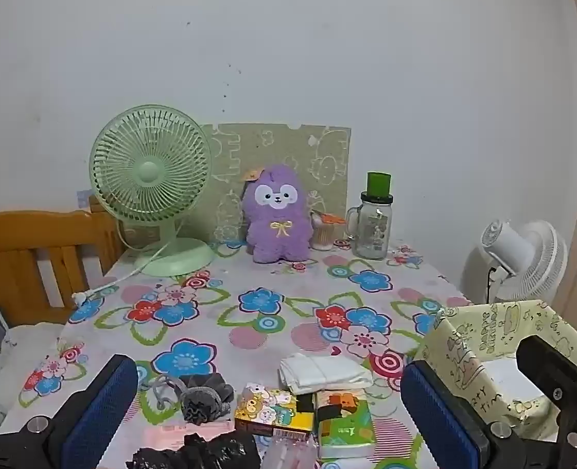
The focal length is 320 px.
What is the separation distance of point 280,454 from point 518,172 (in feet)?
3.454

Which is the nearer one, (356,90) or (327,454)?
(327,454)

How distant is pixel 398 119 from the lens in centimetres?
74.0

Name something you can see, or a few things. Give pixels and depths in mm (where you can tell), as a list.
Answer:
- folded white cloth (324, 372): 300 mm
- green tissue pack (344, 428): 248 mm
- crumpled black bag (195, 466): 194 mm
- green fan (151, 185): 483 mm
- glass jar (375, 227)
- cartoon-printed packet (272, 415): 260 mm

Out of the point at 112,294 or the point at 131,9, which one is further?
the point at 131,9

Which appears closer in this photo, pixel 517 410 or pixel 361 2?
pixel 517 410

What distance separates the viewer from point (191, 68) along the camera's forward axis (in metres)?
0.632

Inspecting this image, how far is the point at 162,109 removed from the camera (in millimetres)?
465

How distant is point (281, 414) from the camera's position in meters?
0.262

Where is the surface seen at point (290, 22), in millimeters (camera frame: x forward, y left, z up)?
(629, -14, 503)

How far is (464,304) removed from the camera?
50.8cm

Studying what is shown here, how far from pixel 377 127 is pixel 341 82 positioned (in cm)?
14.2

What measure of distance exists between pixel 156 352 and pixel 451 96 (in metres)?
0.902

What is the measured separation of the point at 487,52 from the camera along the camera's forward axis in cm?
69.8

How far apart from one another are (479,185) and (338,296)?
63.3 centimetres

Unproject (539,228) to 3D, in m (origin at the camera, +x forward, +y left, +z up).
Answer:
(0.721, -0.744, 0.041)

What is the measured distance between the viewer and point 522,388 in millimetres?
291

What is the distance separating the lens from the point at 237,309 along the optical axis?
0.482 m
